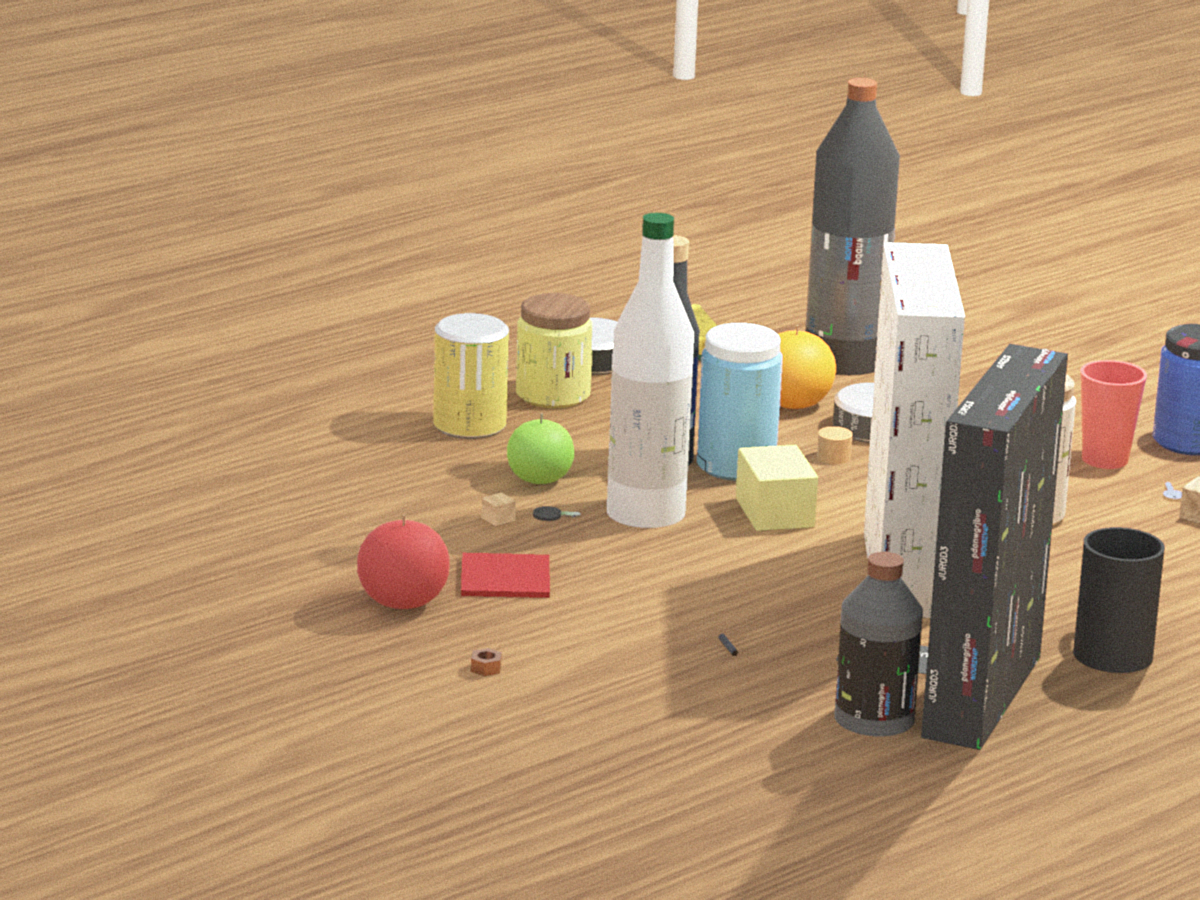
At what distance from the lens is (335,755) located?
300.6cm

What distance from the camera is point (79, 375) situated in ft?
12.310

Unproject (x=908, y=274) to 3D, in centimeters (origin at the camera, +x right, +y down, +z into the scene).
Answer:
(27.9, -15.9, 326.2)

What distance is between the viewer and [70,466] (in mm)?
3536

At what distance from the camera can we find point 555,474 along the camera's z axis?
138.29 inches

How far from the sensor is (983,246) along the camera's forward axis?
4.210m

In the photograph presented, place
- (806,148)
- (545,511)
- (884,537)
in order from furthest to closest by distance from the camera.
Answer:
(806,148), (545,511), (884,537)

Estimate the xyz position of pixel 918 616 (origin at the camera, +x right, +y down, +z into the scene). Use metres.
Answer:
(0.269, 0.141, 3.046)

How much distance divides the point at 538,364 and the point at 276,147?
2.890 ft

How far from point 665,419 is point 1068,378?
15.40 inches

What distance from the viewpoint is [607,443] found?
3634mm

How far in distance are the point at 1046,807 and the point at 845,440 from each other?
2.337 ft

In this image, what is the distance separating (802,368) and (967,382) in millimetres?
224

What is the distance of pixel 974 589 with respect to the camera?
3000 millimetres

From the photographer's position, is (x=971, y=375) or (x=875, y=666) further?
(x=971, y=375)

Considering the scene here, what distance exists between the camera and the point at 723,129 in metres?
4.580

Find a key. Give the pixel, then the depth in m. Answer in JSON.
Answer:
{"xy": [552, 513], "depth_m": 3.463}

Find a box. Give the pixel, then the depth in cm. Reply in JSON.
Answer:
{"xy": [912, 407], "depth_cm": 320.4}

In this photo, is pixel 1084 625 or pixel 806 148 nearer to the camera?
pixel 1084 625
